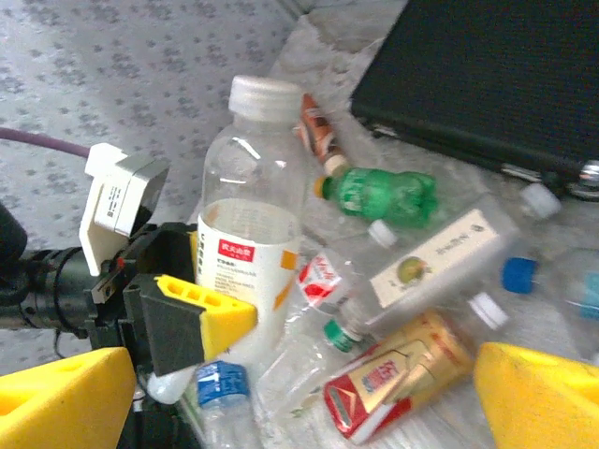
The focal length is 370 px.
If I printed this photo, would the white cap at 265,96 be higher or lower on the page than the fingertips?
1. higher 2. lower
1
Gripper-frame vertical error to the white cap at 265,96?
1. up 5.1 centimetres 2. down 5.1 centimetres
1
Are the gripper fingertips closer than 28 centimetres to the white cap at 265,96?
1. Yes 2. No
1
